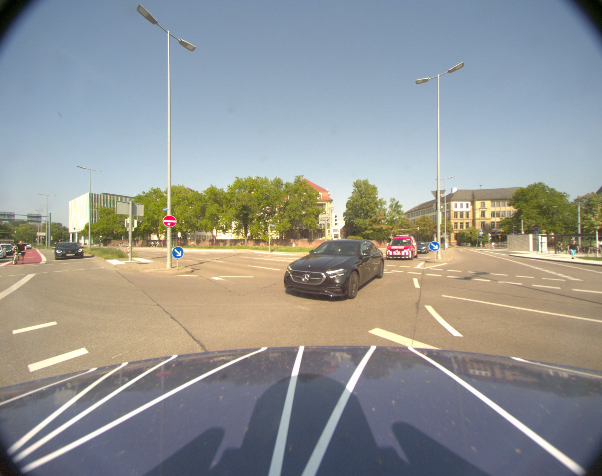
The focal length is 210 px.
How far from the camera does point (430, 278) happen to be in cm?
828

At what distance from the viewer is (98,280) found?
30.6 ft

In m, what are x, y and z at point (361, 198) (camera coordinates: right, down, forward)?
(19.32, -13.59, 69.14)

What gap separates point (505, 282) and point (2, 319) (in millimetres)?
14025

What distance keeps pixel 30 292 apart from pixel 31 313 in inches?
151

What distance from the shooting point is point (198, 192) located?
182 ft

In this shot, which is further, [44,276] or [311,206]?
[311,206]

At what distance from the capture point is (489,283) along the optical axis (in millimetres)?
7351

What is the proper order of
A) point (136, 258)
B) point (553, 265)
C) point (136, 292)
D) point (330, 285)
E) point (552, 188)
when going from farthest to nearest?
point (552, 188) → point (136, 258) → point (553, 265) → point (136, 292) → point (330, 285)

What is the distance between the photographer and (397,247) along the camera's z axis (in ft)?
51.8

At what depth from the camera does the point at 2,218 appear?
39.9 meters

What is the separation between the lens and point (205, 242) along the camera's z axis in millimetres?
60319

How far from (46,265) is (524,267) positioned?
3113 cm

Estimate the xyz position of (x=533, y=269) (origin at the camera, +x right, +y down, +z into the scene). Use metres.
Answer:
(11.85, 1.48, 10.84)

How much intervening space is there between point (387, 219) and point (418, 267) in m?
59.4

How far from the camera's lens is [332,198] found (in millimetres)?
69188

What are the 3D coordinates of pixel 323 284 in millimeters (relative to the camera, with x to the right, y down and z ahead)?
(548, 1098, 5326)

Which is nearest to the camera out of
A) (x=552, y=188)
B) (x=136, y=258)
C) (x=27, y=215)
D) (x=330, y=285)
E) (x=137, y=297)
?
(x=330, y=285)

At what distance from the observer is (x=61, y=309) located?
17.6 ft

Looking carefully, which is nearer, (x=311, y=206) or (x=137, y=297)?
(x=137, y=297)

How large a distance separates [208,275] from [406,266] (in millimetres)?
10483

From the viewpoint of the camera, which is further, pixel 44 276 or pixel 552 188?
pixel 552 188

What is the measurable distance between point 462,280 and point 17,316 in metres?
12.9
